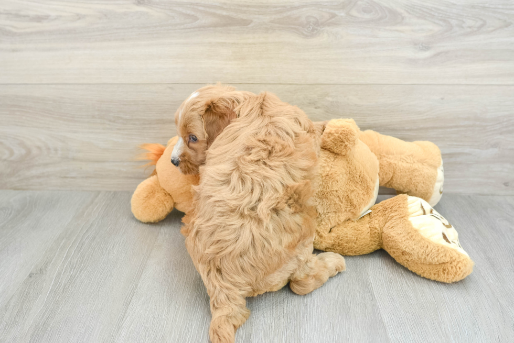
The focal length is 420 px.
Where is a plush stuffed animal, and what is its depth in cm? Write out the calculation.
Position in the image: (352, 200)
Edge pixels: (142, 182), (454, 229)
Size in pixels = sqrt((454 - 142)**2 + (229 - 182)**2) = 316 px
Real size ~ 46.0 cm
Depth = focal length * real size / size in pixels = 420 * 46.0 / 316 = 61.1 cm
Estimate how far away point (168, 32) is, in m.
0.689
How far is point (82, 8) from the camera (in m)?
0.688
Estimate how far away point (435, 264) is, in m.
0.574
